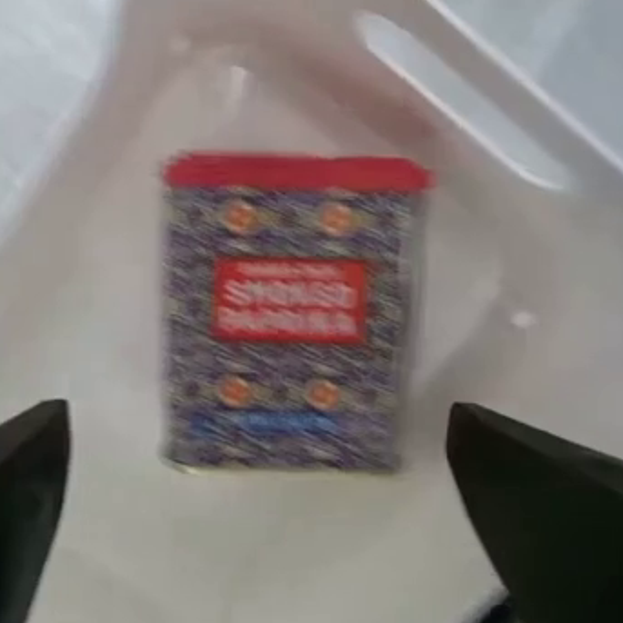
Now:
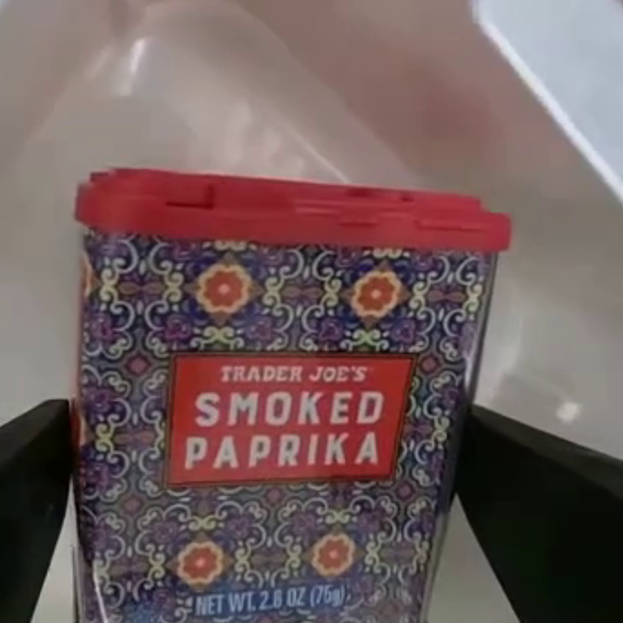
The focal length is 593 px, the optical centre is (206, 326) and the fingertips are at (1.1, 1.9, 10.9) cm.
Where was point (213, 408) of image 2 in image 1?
[239, 291]
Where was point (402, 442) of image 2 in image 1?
[365, 319]
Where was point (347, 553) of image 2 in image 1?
[330, 393]
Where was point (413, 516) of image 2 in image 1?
[376, 371]
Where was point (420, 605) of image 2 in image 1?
[390, 439]
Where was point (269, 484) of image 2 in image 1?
[276, 342]
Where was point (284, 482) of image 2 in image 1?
[286, 342]
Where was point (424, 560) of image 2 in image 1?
[389, 405]
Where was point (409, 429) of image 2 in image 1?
[369, 311]
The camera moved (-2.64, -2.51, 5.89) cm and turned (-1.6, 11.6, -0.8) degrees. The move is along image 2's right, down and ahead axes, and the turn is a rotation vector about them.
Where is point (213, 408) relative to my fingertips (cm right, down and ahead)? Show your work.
Match in image 1: (239, 291)
Lens distortion: small
Corrected for the turn = (239, 291) rotated by (1.6, -11.6, 0.8) degrees = (119, 274)
Shift in y = 274 - 408 = -134 px
Pixels from centre = 274 - 326 = -52 px
Depth = (focal length * move down - pixels from centre * move ahead) / shift = (593 * (-2.51) - (-52) * 5.89) / (-134) = (-1488.43 - (-306.28)) / (-134) = -1182.15 / (-134) = 8.8 cm
Right of the camera = (x - centre x) * depth / focal length = (213 - 206) * 8.8 / 593 = 0.1 cm
Down from the camera = (y - centre y) * depth / focal length = (408 - 326) * 8.8 / 593 = 1.2 cm
Offset = (right, down, depth) - fingertips = (0.1, 1.2, 8.8) - (1.1, 1.9, 10.9) = (-1.0, -0.7, -2.1) cm
Between the fingers? maybe
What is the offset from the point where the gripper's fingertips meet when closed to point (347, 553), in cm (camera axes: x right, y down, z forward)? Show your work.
Match in image 1: (330, 393)
Lens distortion: small
Corrected for the turn = (330, 393) rotated by (1.6, -11.6, 0.8) degrees = (207, 376)
Shift in y = 376 - 553 = -177 px
Pixels from centre = 376 - 326 = 50 px
Depth = (focal length * move down - pixels from centre * move ahead) / shift = (593 * (-2.51) - 50 * 5.89) / (-177) = (-1488.43 - 294.5) / (-177) = -1782.93 / (-177) = 10.1 cm
Right of the camera = (x - centre x) * depth / focal length = (347 - 206) * 10.1 / 593 = 2.4 cm
Down from the camera = (y - centre y) * depth / focal length = (553 - 326) * 10.1 / 593 = 3.9 cm
Offset = (right, down, depth) - fingertips = (2.4, 3.9, 10.1) - (1.1, 1.9, 10.9) = (1.3, 2.0, -0.8) cm
Between the fingers? maybe
